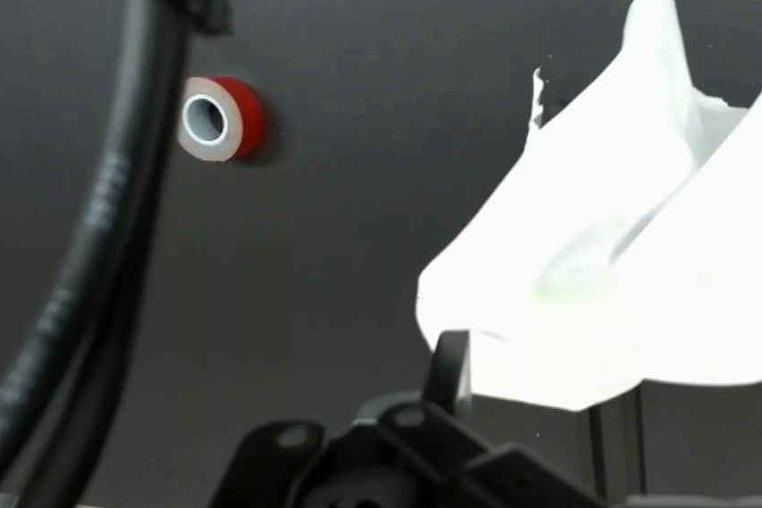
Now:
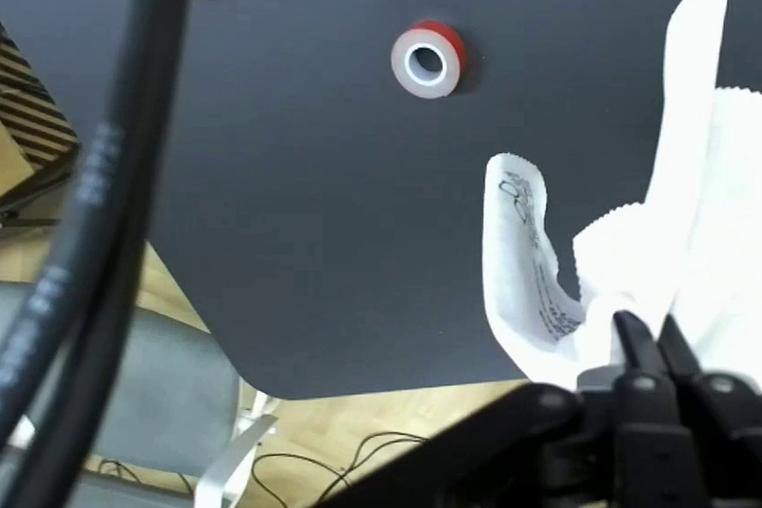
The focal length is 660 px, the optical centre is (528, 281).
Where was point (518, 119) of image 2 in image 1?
[311, 212]
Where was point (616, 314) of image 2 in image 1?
moved
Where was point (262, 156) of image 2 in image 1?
[18, 183]
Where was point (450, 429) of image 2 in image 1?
on the gripper
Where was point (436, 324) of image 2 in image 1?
[185, 437]
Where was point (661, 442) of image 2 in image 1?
on the gripper
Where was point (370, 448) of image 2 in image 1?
out of view
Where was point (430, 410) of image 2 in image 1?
out of view
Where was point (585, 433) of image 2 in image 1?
on the gripper
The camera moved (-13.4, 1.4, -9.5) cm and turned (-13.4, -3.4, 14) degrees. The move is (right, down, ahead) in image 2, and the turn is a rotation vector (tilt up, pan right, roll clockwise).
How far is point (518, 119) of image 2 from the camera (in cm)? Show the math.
In image 1: (311, 212)
Lens distortion: small
Without the rotation = (311, 212) rotated by (13.4, 3.4, -14) degrees = (315, 106)
Parallax in x = 315 - 518 = -203 px
Pixels from centre = 315 - 528 = -213 px
Depth = (focal length * move right - pixels from centre * move ahead) / parallax = (660 * (-13.4) - (-213) * (-9.5)) / (-203) = (-8844 - 2023.5) / (-203) = -10867.5 / (-203) = 53.5 cm
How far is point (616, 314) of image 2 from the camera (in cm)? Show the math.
In image 1: it moved, so can't triangulate
Estimated depth: about 16.7 cm
